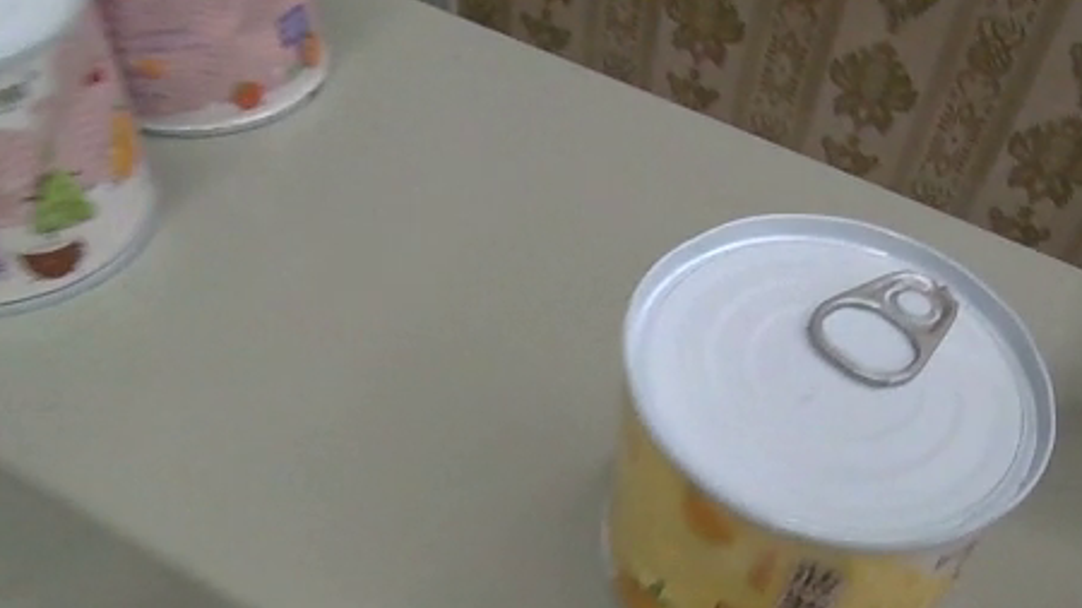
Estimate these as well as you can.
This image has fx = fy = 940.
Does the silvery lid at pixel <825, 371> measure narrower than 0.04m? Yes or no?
no

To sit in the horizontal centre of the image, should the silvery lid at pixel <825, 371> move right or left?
left

